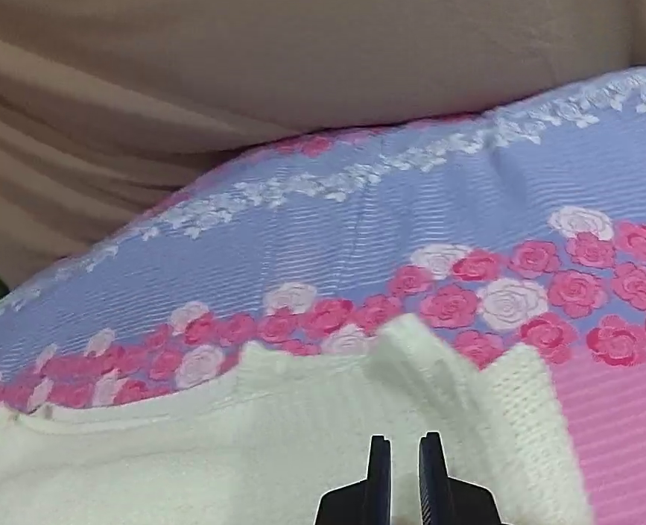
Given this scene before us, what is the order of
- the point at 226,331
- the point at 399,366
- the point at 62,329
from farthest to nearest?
1. the point at 62,329
2. the point at 226,331
3. the point at 399,366

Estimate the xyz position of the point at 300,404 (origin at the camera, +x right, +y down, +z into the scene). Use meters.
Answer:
(-0.011, 0.063, 0.203)

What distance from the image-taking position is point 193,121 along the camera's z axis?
0.503 metres

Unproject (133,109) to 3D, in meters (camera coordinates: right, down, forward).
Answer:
(-0.222, -0.181, 0.487)

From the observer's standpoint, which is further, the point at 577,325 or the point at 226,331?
the point at 226,331

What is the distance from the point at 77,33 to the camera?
415 mm

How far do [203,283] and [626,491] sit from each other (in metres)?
0.333

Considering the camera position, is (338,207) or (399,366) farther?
(338,207)

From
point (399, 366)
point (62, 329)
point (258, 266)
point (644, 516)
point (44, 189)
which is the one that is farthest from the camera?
point (44, 189)

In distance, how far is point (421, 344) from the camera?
7.17 inches

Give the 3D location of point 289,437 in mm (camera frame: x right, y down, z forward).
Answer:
(-15, 72, 183)

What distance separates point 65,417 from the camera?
0.296 meters

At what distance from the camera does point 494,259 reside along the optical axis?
262 mm

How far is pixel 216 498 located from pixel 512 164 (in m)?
0.298

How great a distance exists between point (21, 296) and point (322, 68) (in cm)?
47.4

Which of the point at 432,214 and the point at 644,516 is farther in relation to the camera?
the point at 432,214

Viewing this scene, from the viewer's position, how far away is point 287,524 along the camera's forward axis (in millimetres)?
141

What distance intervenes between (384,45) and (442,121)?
10.4 cm

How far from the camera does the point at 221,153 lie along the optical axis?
563 mm

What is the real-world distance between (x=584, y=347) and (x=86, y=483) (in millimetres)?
254

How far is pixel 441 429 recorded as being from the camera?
157mm

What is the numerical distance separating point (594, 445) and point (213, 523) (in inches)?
6.06

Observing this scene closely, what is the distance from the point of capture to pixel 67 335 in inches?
16.32
